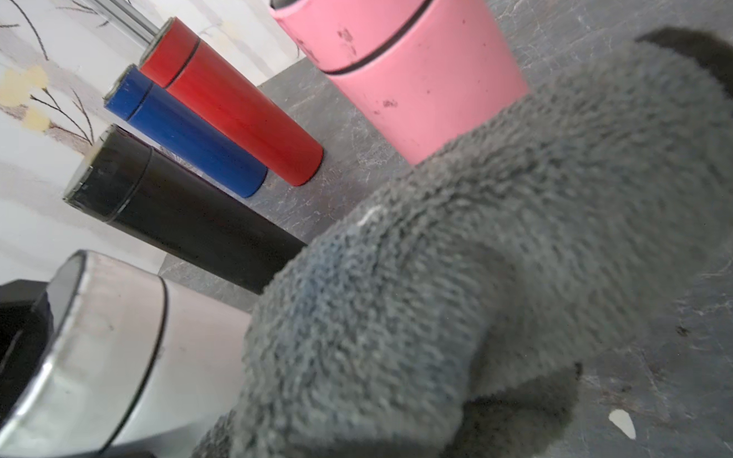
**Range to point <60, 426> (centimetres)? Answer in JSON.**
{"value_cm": 10.2}

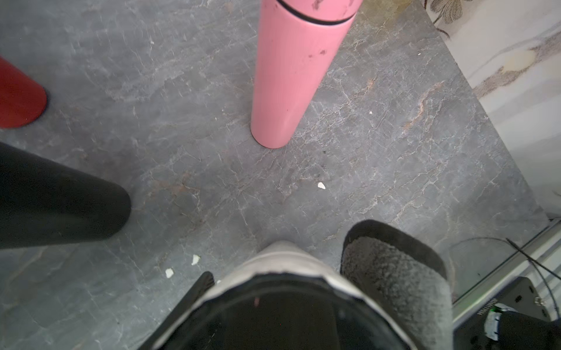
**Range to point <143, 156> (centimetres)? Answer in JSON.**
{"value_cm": 24.7}

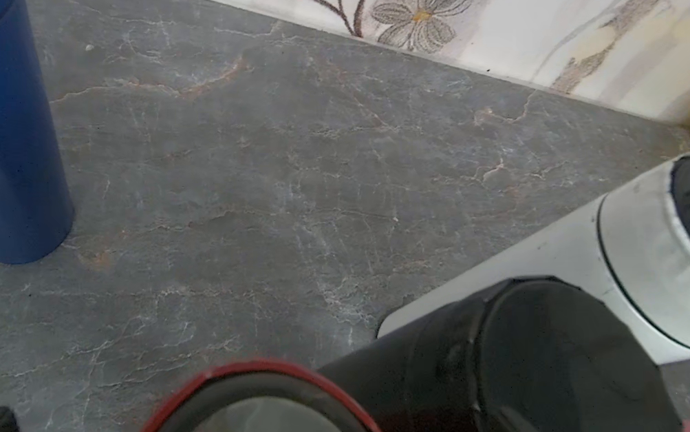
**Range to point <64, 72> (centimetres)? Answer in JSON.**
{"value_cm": 33.3}

